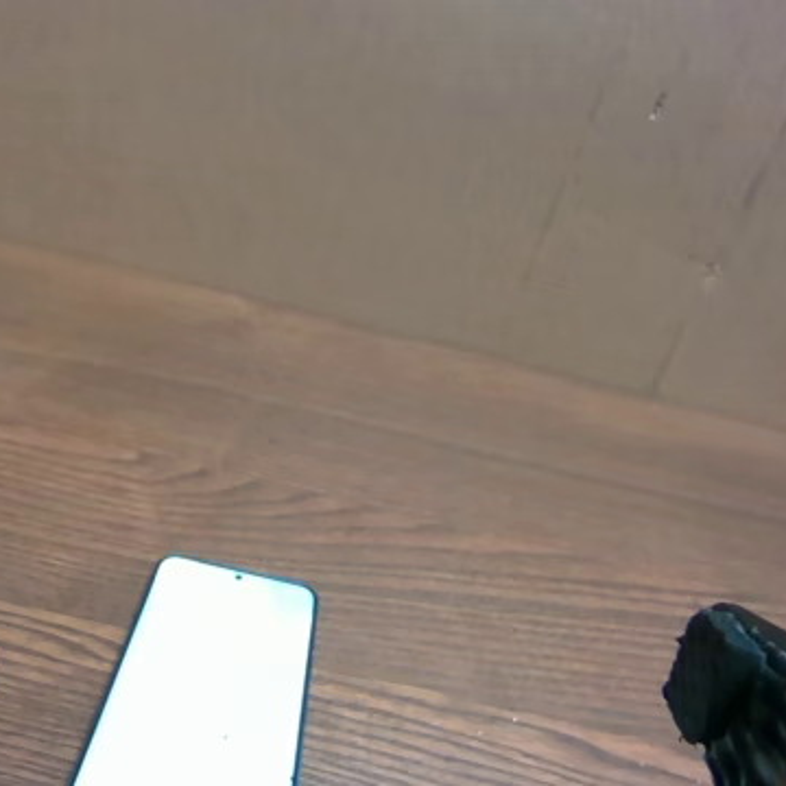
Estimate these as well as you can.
Is the target, the phone, left or right of where the fingers are?
left
Along the direction of approach, how far does the phone lie ahead of the tips? (Unit: cm)
10.9 cm
Which direction along the image's vertical axis must the gripper shift to point at the phone?
down
